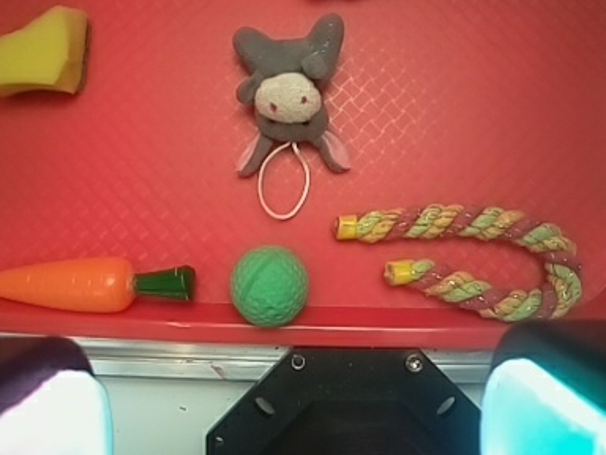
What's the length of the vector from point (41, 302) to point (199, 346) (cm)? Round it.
9 centimeters.
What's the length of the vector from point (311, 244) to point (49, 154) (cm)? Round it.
16 centimeters.
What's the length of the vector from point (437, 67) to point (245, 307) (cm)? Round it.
17 centimeters.
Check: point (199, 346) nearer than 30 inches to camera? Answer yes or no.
Yes.
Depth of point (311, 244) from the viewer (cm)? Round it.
29 centimeters.
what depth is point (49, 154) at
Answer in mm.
288 millimeters.
